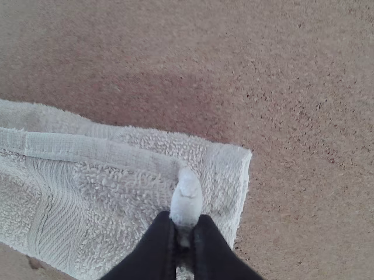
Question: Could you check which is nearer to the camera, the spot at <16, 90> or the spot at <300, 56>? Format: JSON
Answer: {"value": "spot at <300, 56>"}

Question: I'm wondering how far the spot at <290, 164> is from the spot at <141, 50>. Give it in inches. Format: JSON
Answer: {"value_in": 4.1}

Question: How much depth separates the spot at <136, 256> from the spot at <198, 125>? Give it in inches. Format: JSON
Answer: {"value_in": 4.2}

